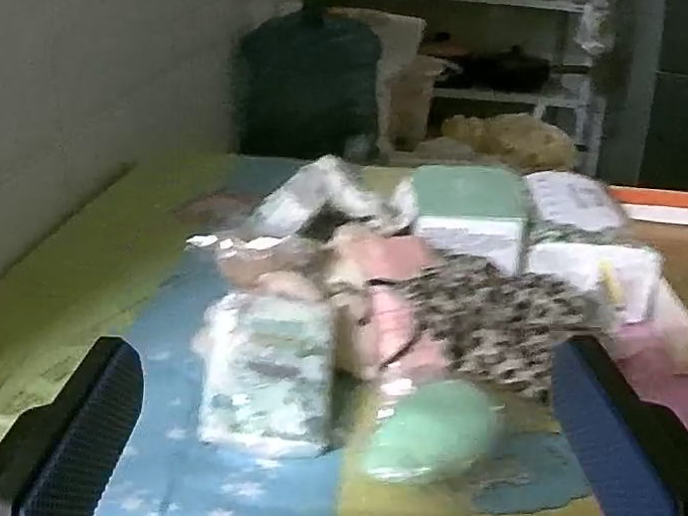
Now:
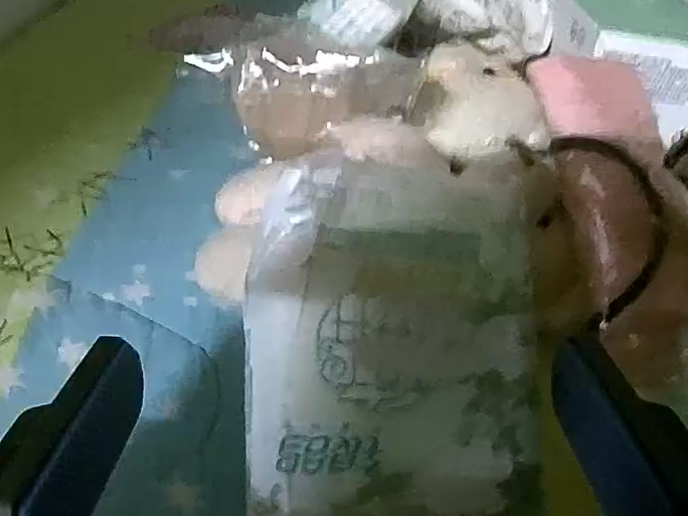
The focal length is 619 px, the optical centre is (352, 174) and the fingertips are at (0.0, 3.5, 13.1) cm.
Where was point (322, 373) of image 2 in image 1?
[231, 372]
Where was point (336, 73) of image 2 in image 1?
[266, 249]
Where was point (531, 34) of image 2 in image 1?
[405, 214]
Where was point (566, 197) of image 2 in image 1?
[373, 309]
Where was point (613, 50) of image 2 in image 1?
[427, 226]
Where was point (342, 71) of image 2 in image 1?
[269, 247]
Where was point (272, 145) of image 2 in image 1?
[238, 284]
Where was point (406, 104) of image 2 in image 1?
[301, 263]
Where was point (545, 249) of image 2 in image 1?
[364, 334]
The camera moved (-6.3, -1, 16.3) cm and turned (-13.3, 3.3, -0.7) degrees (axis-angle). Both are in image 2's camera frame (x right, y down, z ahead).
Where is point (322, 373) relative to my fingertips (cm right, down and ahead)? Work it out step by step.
In image 1: (231, 372)
Lens distortion: too large to triangulate
Depth: about 10.4 cm
Right of the camera: about -0.5 cm
Down from the camera: about 3.5 cm
From the fingertips = (right, down, depth) - fingertips = (-0.5, 3.5, 10.4) - (0.0, 3.5, 13.1) = (-0.5, 0.0, -2.7) cm
Between the fingers? maybe
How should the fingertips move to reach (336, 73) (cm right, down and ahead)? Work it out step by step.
In image 1: (266, 249)
Lens distortion: small
With the camera's turn undone = (266, 249) rotated by (13.3, -3.3, 0.7) degrees = (229, 103)
Parallax in x = 229 - 336 = -107 px
Pixels from centre = 229 - 352 = -123 px
Depth = (focal length * move right - pixels from centre * move ahead) / parallax = (619 * (-6.3) - (-123) * 16.3) / (-107) = (-3899.7 - (-2004.9)) / (-107) = -1894.8 / (-107) = 17.7 cm
Right of the camera = (x - centre x) * depth / focal length = (336 - 352) * 17.7 / 619 = -0.5 cm
Down from the camera = (y - centre y) * depth / focal length = (73 - 174) * 17.7 / 619 = -2.9 cm
From the fingertips = (right, down, depth) - fingertips = (-0.5, -2.9, 17.7) - (0.0, 3.5, 13.1) = (-0.5, -6.4, 4.6) cm
Between the fingers? no
